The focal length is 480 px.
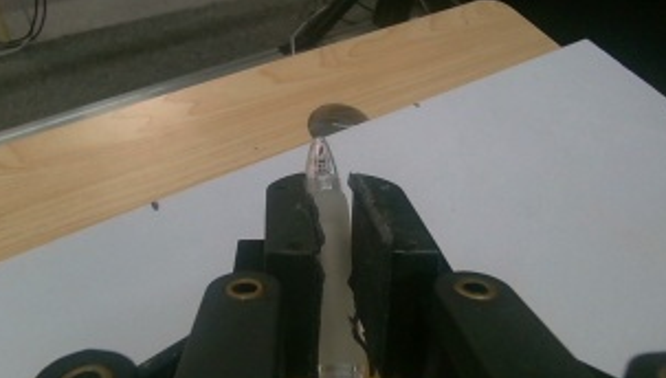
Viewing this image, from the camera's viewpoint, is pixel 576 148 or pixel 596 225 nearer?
pixel 596 225

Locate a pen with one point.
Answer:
[326, 234]

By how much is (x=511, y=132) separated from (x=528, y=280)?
116mm

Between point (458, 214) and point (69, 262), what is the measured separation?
0.229m

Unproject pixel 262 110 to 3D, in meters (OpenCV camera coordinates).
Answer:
(-0.053, -0.058, 0.357)

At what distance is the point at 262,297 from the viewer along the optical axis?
72 mm

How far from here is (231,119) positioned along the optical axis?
34.7cm

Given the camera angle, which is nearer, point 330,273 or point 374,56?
point 330,273

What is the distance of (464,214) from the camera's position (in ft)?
1.012

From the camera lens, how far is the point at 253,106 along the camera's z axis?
359mm

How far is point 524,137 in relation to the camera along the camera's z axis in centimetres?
35.9

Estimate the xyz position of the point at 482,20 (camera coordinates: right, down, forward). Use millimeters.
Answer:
(139, -158, 474)

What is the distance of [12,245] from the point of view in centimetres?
25.8

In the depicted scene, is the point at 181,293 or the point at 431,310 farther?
the point at 181,293

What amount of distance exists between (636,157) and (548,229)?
0.109m

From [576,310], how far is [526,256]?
4.0cm

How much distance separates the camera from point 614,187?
34.6 cm

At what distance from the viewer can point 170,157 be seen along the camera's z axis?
0.317 meters
